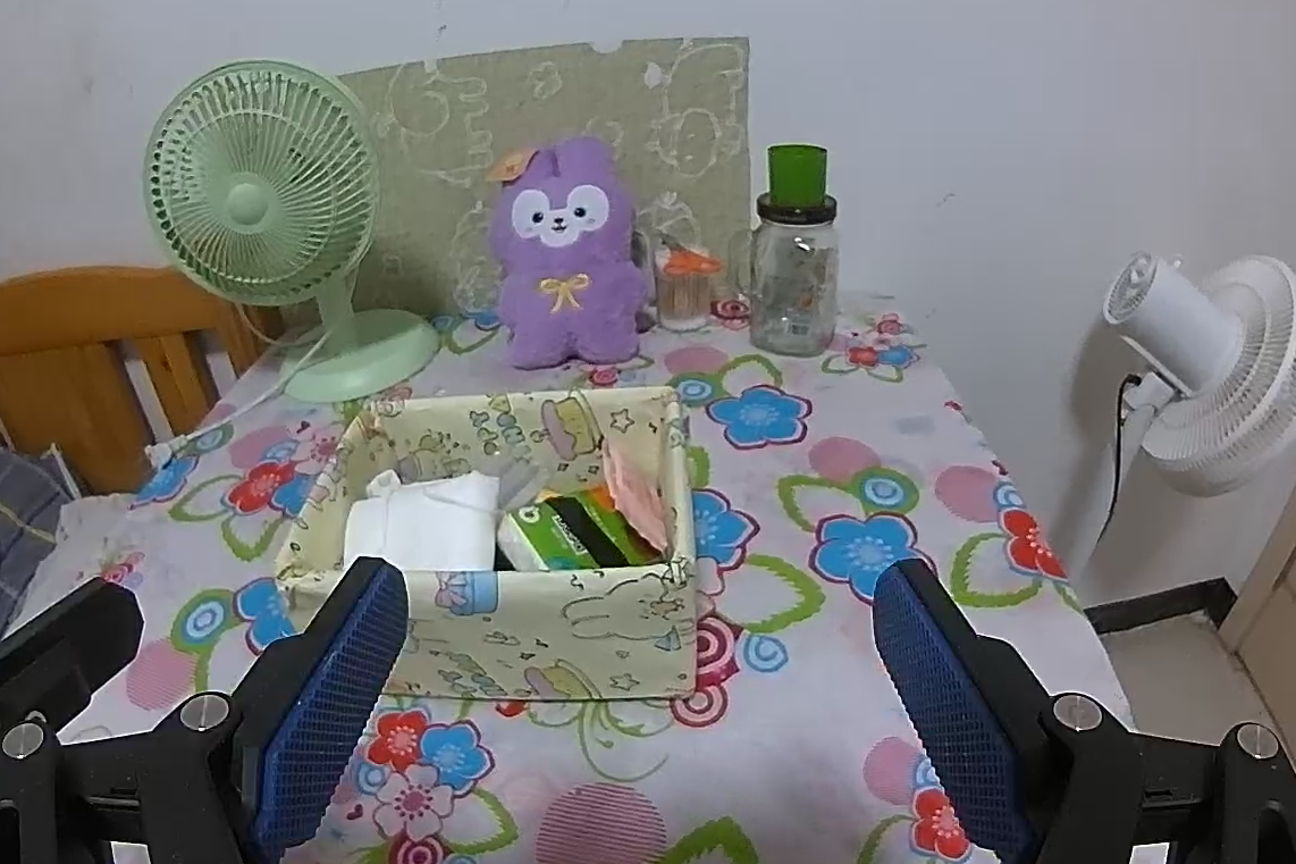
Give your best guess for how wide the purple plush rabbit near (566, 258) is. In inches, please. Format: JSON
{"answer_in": 4.8}
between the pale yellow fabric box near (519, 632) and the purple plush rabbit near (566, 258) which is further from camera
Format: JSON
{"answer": "purple plush rabbit"}
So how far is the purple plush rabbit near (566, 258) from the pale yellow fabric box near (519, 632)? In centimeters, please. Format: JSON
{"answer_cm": 39.5}
